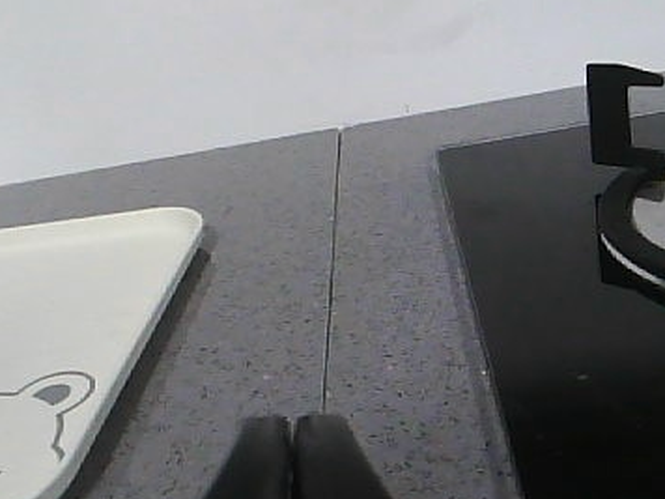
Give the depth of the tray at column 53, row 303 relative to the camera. 46 centimetres
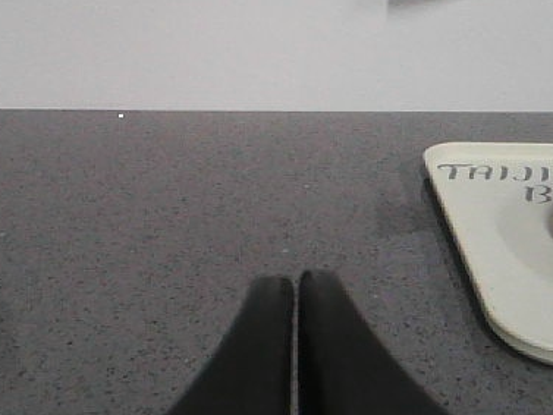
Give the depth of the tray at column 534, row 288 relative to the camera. 38 centimetres
